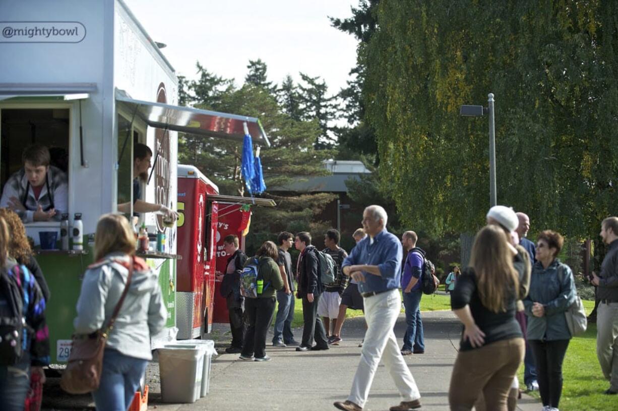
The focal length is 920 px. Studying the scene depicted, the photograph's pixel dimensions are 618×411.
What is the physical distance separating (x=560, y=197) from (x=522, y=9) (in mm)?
4131

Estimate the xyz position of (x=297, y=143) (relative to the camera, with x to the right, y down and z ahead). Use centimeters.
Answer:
(-89, -462, 6888)

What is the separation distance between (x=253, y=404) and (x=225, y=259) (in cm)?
862

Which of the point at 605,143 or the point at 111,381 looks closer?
the point at 111,381

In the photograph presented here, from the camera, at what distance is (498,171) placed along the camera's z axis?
778 inches

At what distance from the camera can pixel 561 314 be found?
8492 millimetres

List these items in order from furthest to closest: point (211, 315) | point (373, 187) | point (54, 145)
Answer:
point (373, 187) → point (211, 315) → point (54, 145)

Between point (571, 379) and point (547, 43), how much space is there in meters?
10.1

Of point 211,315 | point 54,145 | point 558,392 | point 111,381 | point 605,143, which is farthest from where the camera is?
point 605,143

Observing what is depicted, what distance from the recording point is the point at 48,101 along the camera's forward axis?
811 centimetres

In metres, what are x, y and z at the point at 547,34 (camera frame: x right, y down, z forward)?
(5.12, -3.67, 19.70)

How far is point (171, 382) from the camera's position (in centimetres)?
955

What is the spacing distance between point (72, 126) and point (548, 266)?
180 inches

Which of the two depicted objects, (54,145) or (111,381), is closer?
(111,381)

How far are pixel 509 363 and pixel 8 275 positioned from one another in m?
3.33

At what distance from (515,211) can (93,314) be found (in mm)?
15259

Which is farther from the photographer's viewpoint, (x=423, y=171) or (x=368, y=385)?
(x=423, y=171)

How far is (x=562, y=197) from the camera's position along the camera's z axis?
1961 cm

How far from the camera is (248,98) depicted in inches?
2559

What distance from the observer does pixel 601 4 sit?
1991 centimetres

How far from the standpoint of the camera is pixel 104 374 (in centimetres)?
556

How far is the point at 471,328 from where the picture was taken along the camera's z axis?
20.1 feet

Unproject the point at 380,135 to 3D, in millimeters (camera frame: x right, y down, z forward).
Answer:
(1813, -1756, 23156)
